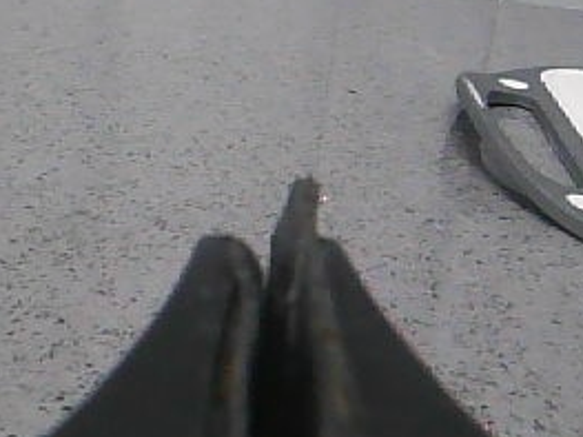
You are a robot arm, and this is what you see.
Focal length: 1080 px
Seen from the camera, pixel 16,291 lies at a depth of 335 millimetres.
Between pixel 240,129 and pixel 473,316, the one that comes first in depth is pixel 473,316.
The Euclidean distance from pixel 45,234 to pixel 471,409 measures 153 millimetres.
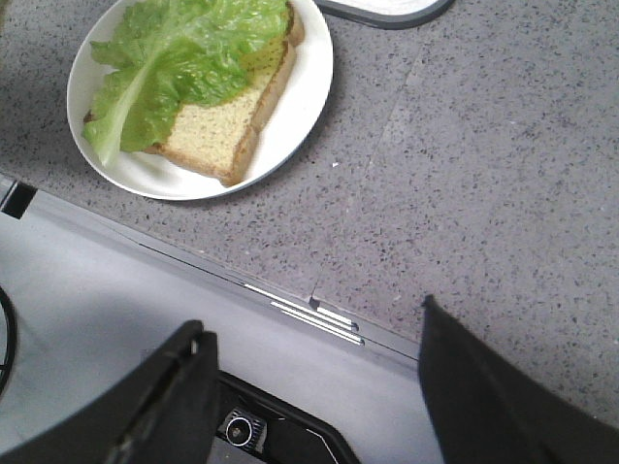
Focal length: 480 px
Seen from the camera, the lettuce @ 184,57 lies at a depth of 303 millimetres.
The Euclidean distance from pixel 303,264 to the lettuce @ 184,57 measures 152 millimetres.
